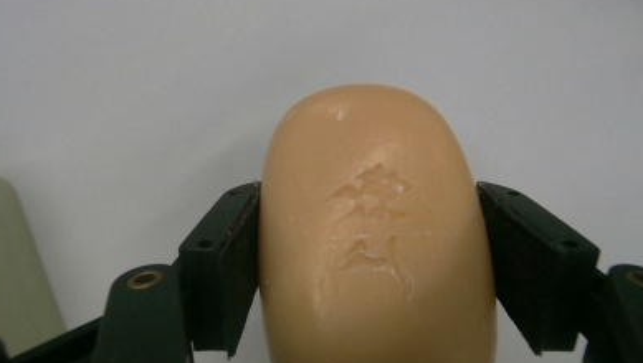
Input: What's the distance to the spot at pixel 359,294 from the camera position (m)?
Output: roughly 0.071 m
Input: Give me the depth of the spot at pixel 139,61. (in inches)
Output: roughly 7.6 in
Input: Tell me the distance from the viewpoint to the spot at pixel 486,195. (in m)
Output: roughly 0.089 m
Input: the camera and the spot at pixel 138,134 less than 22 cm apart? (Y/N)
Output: Y
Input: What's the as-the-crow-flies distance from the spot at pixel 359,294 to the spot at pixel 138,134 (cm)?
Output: roughly 14.6 cm
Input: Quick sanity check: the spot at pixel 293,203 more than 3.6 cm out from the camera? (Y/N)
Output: Y
